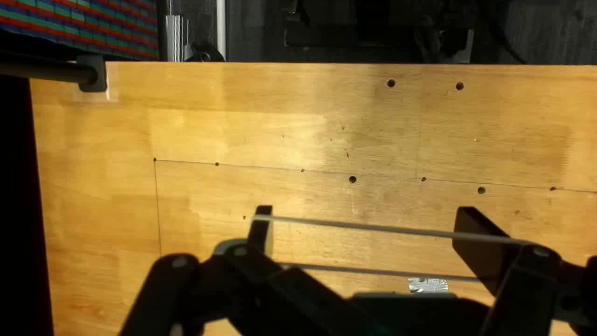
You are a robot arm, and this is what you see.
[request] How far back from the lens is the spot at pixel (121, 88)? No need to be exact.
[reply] 0.51 metres.
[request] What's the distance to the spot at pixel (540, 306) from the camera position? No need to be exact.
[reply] 0.08 metres.
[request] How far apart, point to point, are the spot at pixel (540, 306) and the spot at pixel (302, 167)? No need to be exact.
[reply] 0.39 metres.
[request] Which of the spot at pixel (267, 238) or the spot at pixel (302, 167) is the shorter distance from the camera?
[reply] The spot at pixel (267, 238).
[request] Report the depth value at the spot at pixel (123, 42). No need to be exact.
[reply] 1.04 metres.
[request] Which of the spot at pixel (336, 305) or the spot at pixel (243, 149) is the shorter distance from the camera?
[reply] The spot at pixel (336, 305).
